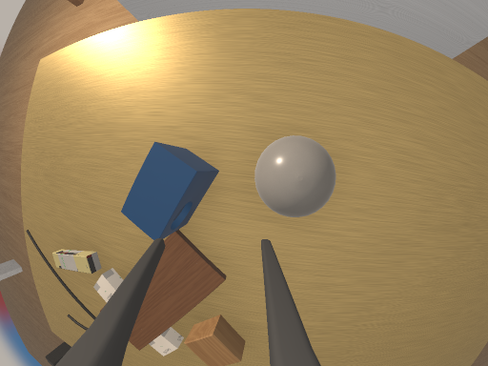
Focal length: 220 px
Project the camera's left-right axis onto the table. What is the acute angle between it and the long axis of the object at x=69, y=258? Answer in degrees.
9°.
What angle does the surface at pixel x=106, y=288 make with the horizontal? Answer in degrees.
1°.
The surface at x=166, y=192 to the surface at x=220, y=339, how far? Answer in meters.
0.171 m.
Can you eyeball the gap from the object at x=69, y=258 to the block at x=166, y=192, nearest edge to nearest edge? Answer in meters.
0.139 m.
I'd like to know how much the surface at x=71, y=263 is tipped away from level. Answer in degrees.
0°.
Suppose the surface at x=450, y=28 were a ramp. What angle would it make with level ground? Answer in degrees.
90°.
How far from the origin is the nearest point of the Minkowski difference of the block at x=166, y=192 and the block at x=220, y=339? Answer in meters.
0.119 m.
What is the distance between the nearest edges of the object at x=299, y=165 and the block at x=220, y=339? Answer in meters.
0.149 m.
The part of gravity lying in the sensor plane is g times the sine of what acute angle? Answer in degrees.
9°.
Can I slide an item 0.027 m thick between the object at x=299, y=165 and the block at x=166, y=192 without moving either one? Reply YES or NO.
YES.
